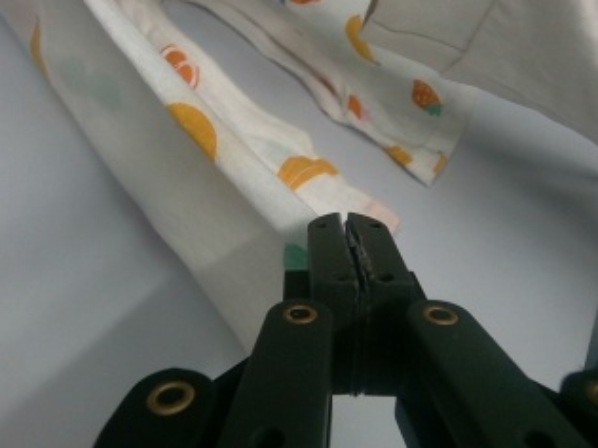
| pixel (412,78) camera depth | 0.261 m |
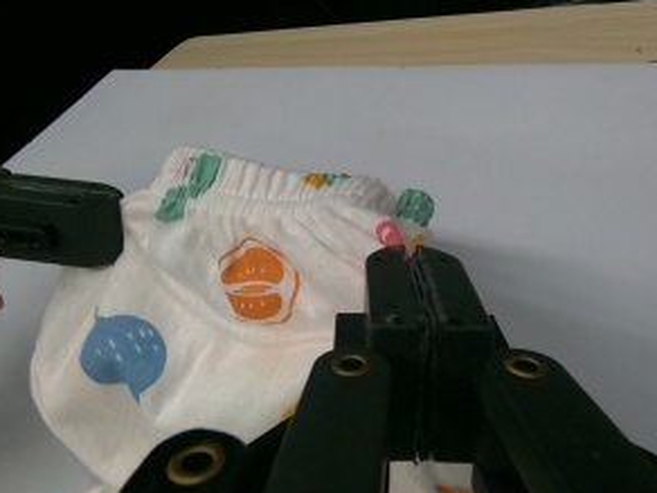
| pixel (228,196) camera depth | 0.155 m |
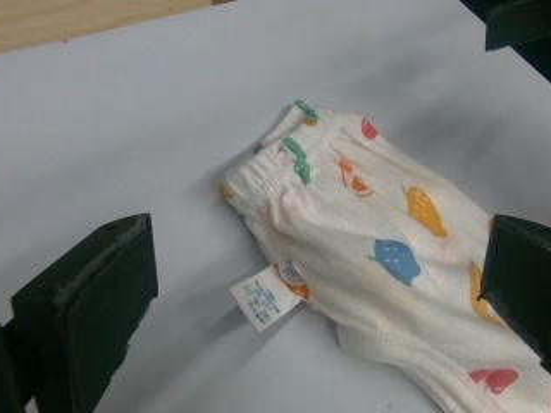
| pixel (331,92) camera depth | 0.256 m |
